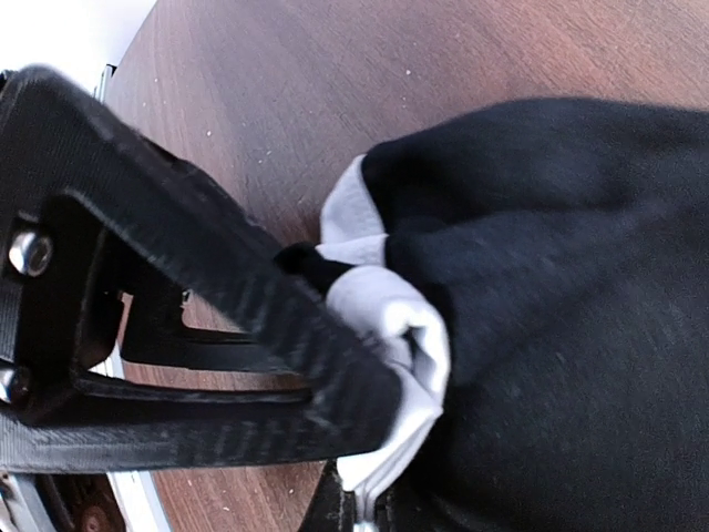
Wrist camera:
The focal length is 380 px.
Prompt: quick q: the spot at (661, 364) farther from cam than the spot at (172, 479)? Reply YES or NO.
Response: NO

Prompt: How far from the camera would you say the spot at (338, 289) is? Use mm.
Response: 75

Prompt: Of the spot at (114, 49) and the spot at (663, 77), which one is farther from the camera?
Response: spot at (114, 49)

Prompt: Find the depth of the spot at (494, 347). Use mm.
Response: 84

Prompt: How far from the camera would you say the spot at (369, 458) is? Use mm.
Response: 70

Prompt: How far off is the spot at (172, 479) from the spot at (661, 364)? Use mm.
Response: 231

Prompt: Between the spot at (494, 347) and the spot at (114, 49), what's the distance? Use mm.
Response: 606

